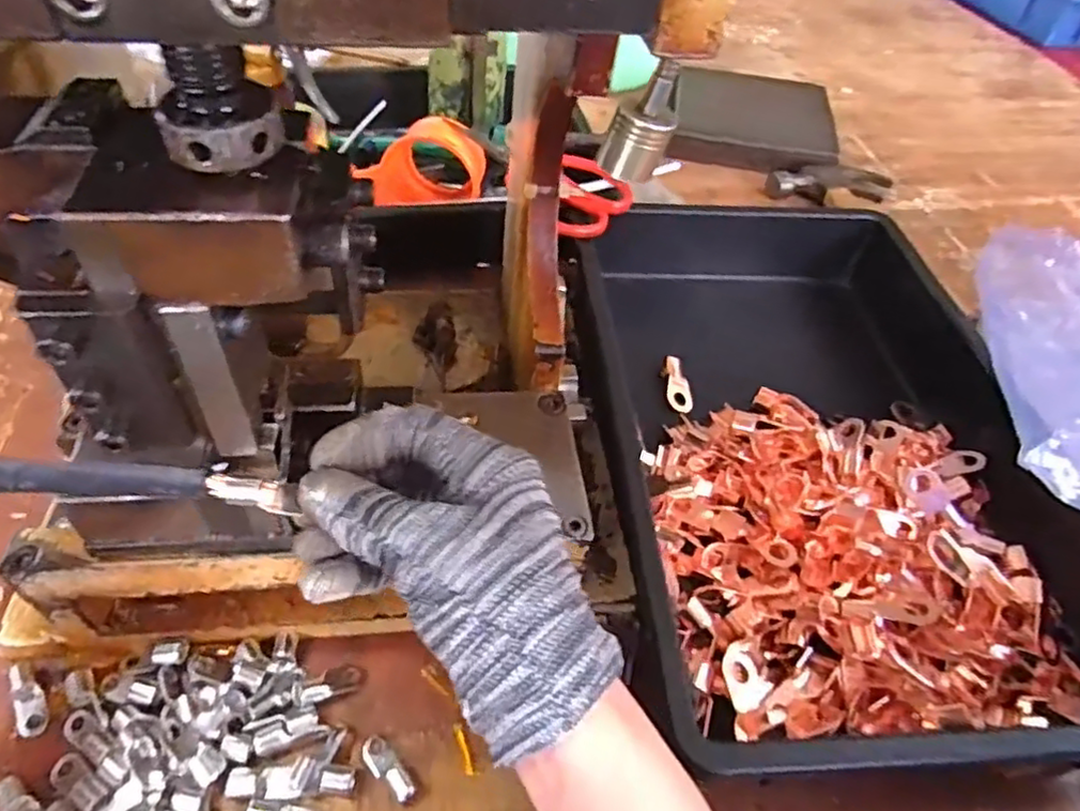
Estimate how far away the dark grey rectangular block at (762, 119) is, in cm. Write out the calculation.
Edges: (674, 110), (838, 135)
Real span ≈ 17.3 cm
Span in pixels = √((838 - 674)² + (135 - 110)²) = 166 px
Focal length ≈ 680 px
Depth = focal length · real span / span in pixels = 680 · 17.3 / 166 = 70.9 cm
